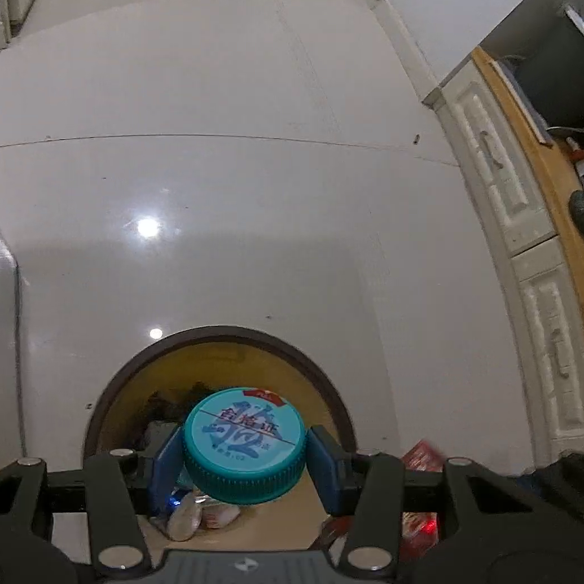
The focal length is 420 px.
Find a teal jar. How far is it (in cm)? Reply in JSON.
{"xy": [244, 446], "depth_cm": 13.2}
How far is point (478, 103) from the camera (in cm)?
78.6
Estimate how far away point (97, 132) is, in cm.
65.2
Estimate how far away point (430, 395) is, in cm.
72.9
